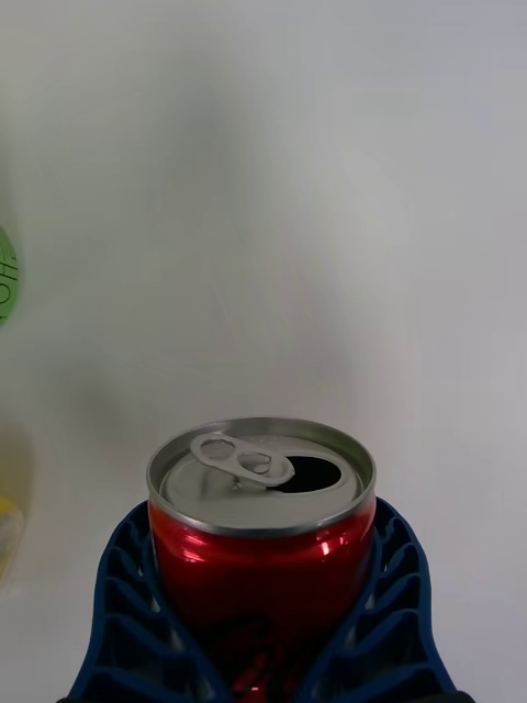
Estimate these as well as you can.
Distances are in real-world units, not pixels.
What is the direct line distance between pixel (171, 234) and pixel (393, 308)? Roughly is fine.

4 inches

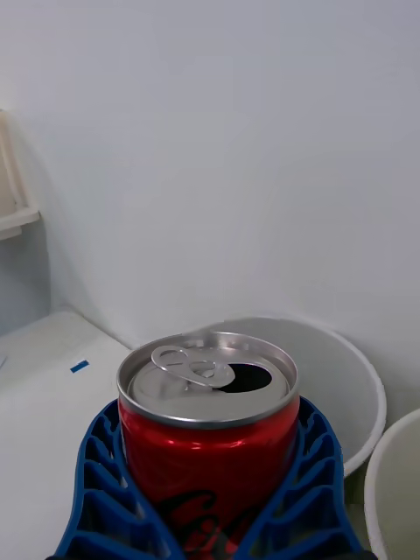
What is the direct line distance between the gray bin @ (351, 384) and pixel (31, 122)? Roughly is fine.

28 inches

